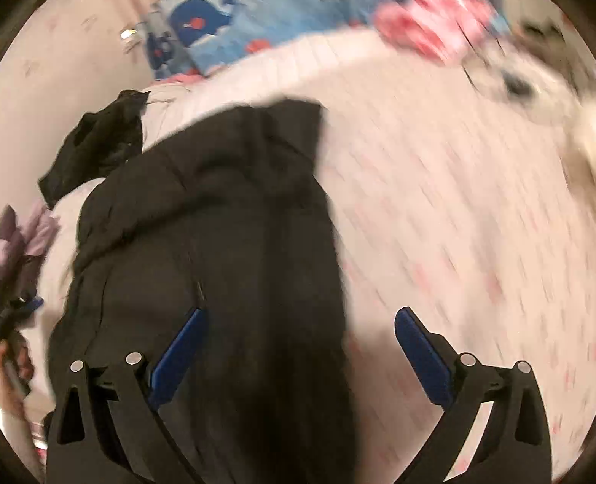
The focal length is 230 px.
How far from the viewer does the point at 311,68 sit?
491 mm

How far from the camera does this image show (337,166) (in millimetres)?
280

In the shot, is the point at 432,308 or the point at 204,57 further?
the point at 204,57

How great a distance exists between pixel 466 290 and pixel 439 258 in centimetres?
4.0

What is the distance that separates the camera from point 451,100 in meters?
0.27

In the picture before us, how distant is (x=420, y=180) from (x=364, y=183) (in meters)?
0.07

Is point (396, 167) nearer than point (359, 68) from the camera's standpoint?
Yes

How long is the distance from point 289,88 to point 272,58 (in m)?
0.24

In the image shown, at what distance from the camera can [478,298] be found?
15.4cm

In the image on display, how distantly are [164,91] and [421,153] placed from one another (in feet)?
3.21

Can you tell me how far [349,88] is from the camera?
0.37 meters

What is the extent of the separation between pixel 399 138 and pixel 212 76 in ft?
2.79

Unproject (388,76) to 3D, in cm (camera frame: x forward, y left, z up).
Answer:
(36.0, -18.4, 33.8)

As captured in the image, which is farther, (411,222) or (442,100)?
(442,100)

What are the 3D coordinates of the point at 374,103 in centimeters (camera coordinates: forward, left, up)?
(32.3, -12.7, 23.1)

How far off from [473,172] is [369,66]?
0.38 meters

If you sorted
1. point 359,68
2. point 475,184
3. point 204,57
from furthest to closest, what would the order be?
point 204,57 > point 359,68 > point 475,184

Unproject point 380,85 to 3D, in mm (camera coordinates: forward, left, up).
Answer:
(350, -157, 299)

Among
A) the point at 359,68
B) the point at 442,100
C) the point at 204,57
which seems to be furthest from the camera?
the point at 204,57

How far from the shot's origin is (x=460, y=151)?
0.23 meters

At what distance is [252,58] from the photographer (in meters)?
0.66

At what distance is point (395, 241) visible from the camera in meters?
0.21

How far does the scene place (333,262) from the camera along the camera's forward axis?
21.6cm
